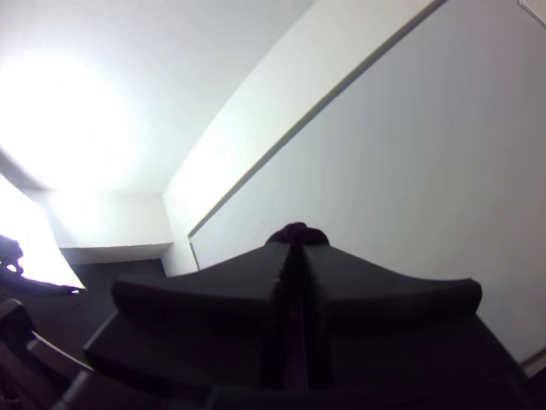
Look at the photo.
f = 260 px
Query: What distance is the spot at pixel <431, 78> from the camera at?
[A] 0.577 m
[B] 1.484 m
[C] 0.925 m
Result: [A] 0.577 m
Query: What is the depth value of the spot at pixel <207, 171>?
[A] 0.703 m
[B] 2.490 m
[C] 0.373 m
[D] 1.323 m
Result: [D] 1.323 m
Query: For the spot at pixel <258, 253> and the spot at pixel <361, 193>, whose distance to the camera is larger?
[A] the spot at pixel <258, 253>
[B] the spot at pixel <361, 193>
Result: [B] the spot at pixel <361, 193>
Query: What is the distance between the camera and the spot at pixel <406, 197>?
[A] 0.658 m
[B] 1.293 m
[C] 0.335 m
[D] 0.170 m
Result: [A] 0.658 m
Query: Tell me the distance from the camera to the spot at pixel <403, 354>.
[A] 0.005 m
[B] 0.017 m
[C] 0.034 m
[D] 0.009 m
Result: [C] 0.034 m
